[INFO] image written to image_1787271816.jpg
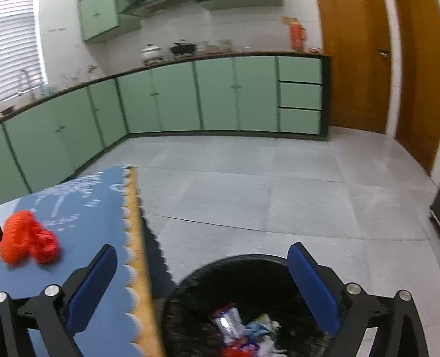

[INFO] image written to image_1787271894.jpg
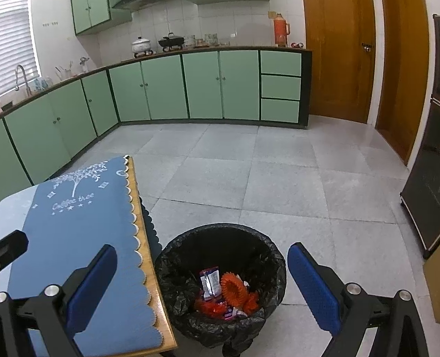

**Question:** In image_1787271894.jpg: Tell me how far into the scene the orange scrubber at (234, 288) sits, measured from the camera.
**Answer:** 0.60 m

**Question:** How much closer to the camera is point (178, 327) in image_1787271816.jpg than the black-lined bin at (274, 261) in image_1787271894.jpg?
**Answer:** 0.19 m

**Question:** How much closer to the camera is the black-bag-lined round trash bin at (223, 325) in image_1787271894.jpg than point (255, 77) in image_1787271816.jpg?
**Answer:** 1.25 m

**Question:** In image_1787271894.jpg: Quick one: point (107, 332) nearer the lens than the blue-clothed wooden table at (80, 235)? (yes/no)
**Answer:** yes

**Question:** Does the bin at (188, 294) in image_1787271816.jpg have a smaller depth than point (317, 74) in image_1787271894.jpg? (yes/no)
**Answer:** yes

